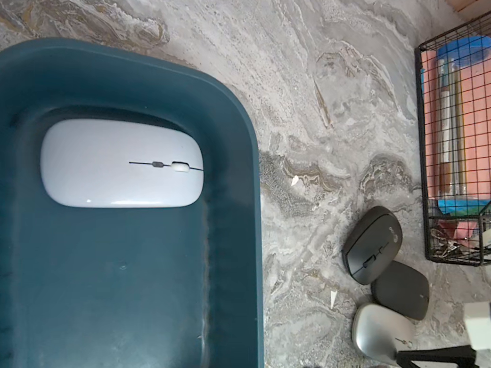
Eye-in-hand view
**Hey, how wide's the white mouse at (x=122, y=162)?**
0.056 metres

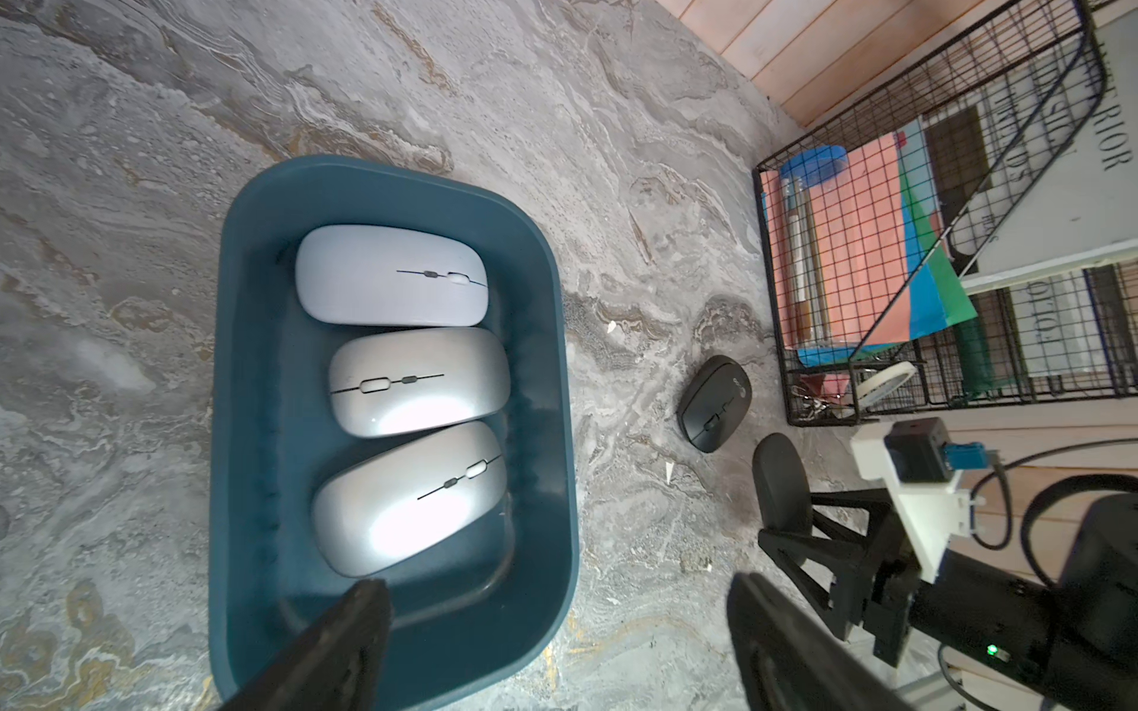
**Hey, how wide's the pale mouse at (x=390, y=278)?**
0.057 metres

